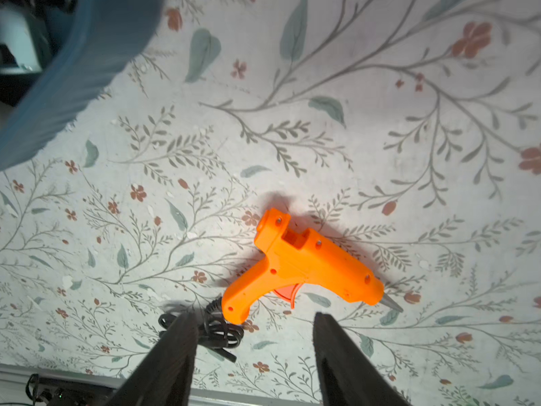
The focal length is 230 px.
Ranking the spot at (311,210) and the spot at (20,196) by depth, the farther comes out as the spot at (20,196).
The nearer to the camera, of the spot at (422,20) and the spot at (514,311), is the spot at (422,20).
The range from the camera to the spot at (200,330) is 9.8 inches.
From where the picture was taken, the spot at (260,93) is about 5.9 inches away.
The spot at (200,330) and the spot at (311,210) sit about 7.1 inches from each other.
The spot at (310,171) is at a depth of 6.6 inches.
